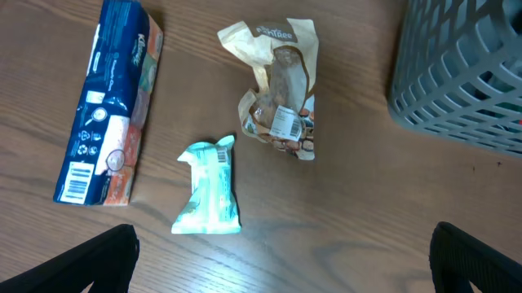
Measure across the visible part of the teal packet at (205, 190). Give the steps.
Real size ≈ 11.6 cm
Edges: (205, 142), (205, 233)
Apparent size = 233 − 142 = 91 px
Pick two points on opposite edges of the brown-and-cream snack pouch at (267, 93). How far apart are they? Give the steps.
Real size ≈ 17.2 cm
Edges: (267, 23), (267, 142)
Apparent size = 142 − 23 = 119 px
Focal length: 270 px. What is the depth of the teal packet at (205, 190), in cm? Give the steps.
Distance = focal length × real size / apparent size = 270 × 11.6 / 91 = 34.4 cm
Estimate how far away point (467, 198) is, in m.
0.370
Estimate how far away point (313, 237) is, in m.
0.360
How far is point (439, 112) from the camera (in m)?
0.282
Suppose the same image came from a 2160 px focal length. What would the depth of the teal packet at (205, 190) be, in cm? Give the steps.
Distance = focal length × real size / apparent size = 2160 × 11.6 / 91 = 275.3 cm
